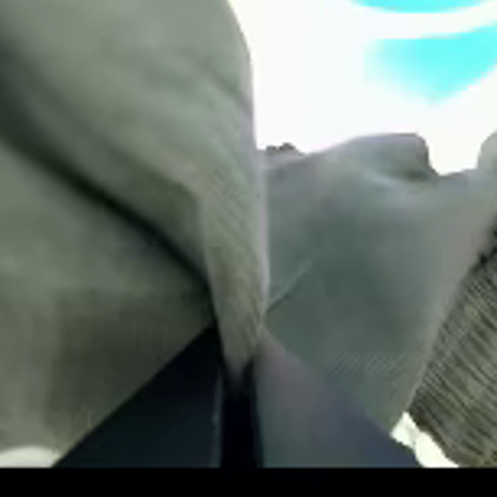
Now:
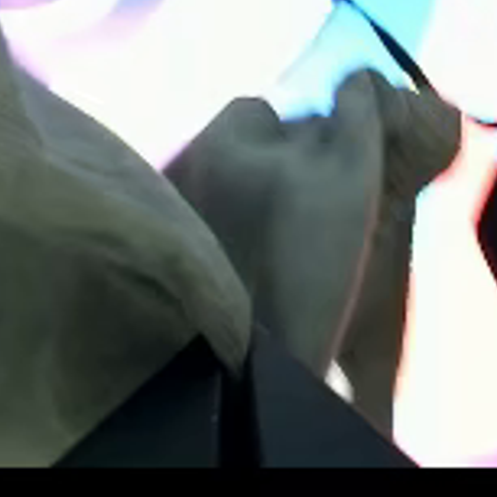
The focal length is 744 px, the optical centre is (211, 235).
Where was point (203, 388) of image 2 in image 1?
on the gripper
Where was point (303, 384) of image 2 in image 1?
on the gripper
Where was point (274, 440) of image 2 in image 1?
on the gripper
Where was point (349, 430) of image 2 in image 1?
on the gripper
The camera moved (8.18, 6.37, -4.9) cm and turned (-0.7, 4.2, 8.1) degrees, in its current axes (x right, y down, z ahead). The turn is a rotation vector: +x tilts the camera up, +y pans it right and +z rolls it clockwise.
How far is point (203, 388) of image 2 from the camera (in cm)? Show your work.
Match in image 1: it moves with the camera, so can't triangulate
Estimated depth ≈ 12.9 cm
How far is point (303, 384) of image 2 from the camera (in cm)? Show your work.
Match in image 1: it moves with the camera, so can't triangulate
Estimated depth ≈ 13.0 cm
